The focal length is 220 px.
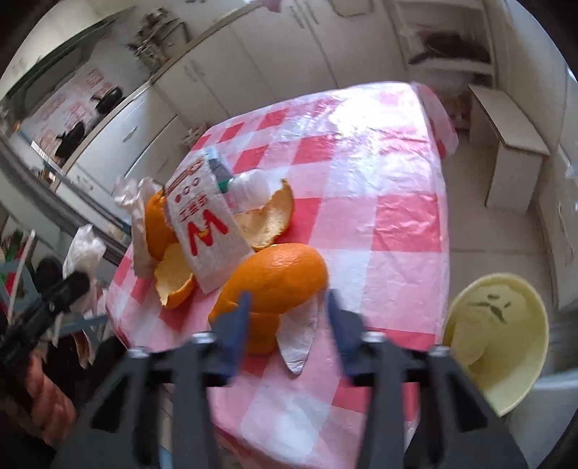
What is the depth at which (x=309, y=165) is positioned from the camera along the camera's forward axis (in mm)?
254

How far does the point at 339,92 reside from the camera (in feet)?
1.075

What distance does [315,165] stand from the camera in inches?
9.78

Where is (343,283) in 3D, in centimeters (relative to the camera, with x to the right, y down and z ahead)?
(4.0, 3.1, 16.1)

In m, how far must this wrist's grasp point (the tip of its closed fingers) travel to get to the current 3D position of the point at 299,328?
0.034

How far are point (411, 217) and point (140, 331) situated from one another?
0.338 m

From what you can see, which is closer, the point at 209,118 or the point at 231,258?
the point at 231,258

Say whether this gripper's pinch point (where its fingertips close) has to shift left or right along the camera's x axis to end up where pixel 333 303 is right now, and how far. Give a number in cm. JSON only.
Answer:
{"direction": "right", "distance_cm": 2.1}

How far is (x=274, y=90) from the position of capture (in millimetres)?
1045

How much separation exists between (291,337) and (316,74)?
1191mm

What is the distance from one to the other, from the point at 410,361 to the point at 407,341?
0.059 meters

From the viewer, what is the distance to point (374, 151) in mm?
218

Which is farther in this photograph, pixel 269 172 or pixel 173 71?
pixel 173 71

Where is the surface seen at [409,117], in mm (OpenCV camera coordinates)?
(155, -161, 223)

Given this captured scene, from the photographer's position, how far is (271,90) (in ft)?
3.439

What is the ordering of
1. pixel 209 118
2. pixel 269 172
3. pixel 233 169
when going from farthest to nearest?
pixel 209 118
pixel 233 169
pixel 269 172

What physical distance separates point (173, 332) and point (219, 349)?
17.6 cm

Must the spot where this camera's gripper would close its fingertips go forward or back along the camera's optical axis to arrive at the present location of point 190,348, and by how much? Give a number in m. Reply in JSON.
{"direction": "back", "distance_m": 0.058}

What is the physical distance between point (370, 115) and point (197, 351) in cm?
32.0

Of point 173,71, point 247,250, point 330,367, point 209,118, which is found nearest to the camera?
point 330,367

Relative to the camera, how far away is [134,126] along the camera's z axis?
103.8 cm

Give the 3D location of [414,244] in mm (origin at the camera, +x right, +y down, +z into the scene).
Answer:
(94, 2, 148)

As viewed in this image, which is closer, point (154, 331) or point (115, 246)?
point (154, 331)

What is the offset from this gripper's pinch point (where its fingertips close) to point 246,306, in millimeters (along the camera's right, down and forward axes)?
(-23, -3, -19)

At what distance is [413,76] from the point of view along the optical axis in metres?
0.609

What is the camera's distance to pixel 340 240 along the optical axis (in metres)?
0.182

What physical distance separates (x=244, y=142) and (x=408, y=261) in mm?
338
